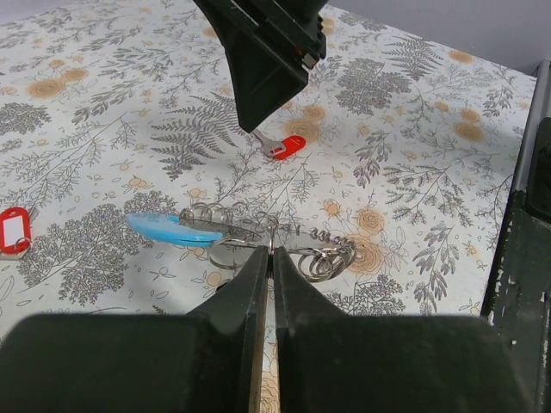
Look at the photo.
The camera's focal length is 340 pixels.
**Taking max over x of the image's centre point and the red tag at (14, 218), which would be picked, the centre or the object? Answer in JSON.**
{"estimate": "the centre"}

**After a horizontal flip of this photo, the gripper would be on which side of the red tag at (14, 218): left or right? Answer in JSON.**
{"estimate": "left"}

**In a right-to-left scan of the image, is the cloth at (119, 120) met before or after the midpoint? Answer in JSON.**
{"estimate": "after"}

